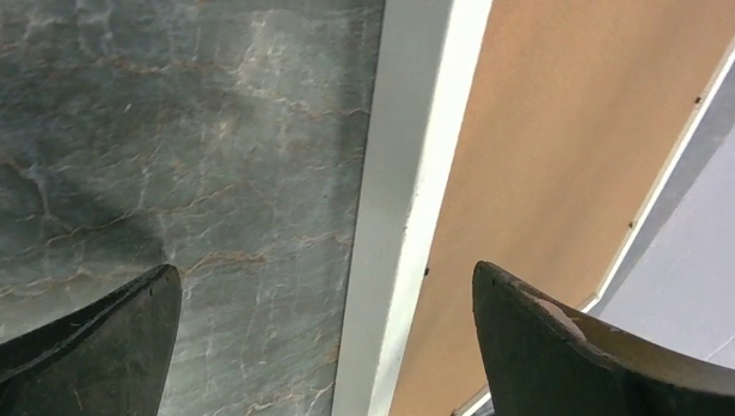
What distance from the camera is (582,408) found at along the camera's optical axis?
8.6cm

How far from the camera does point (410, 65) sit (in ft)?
0.521

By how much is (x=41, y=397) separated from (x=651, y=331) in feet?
2.712

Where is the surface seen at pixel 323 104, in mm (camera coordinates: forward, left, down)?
(161, 14, -32)

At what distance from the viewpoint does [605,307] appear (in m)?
0.785

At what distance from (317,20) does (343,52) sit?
0.015m

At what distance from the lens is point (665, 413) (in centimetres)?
6.5

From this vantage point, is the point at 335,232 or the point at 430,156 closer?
the point at 430,156

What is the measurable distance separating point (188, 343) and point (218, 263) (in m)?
0.034

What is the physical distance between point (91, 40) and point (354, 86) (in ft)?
0.271

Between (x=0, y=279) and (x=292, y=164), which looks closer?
(x=0, y=279)

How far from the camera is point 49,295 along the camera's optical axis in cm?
12.8

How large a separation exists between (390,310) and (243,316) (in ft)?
0.199

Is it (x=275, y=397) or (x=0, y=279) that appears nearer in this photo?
(x=0, y=279)

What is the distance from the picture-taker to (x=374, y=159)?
7.35 inches

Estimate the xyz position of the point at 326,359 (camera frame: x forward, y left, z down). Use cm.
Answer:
(25.2, 2.0, 7.4)

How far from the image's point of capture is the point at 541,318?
102 millimetres

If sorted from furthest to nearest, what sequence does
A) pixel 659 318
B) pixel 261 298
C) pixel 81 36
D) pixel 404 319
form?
pixel 659 318
pixel 404 319
pixel 261 298
pixel 81 36

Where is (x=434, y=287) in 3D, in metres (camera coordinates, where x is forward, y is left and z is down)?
(0.256, -0.032, 0.039)

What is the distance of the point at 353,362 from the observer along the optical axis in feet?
0.821

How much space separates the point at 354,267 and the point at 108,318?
132mm

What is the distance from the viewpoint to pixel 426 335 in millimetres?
280

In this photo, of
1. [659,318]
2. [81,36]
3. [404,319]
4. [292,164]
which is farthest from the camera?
[659,318]
